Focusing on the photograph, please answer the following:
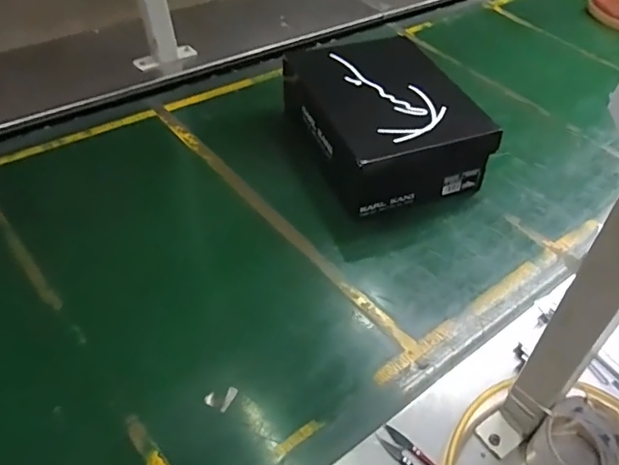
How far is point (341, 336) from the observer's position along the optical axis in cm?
64.8

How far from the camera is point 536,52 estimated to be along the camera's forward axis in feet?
3.79

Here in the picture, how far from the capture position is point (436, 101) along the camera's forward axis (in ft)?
2.65

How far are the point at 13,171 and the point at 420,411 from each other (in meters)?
0.72

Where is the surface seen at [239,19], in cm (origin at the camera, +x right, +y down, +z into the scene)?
(-13.6, -43.9, 114.4)

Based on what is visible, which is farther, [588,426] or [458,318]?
[458,318]

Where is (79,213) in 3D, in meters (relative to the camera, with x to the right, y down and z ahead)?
(-0.374, -0.029, 0.929)

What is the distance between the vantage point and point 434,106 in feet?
2.59

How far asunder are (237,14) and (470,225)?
2.297ft

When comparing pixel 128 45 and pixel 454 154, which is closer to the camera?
pixel 454 154

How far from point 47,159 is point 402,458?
0.73 m

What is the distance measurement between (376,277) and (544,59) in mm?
750

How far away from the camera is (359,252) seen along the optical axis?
74.3 centimetres

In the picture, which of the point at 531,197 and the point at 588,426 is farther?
the point at 531,197

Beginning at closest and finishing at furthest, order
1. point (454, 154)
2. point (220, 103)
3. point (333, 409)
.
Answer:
point (333, 409)
point (454, 154)
point (220, 103)

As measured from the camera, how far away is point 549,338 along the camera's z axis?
418 mm

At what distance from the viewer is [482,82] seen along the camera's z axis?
1.09 metres

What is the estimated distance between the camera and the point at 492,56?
3.790 feet

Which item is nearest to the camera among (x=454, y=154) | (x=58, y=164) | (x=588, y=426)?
(x=588, y=426)

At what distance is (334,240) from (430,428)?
315 mm

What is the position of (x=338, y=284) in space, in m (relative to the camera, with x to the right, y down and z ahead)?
(0.042, 0.069, 0.686)

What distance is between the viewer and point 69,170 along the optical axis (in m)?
0.92

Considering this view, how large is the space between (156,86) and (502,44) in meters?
0.76
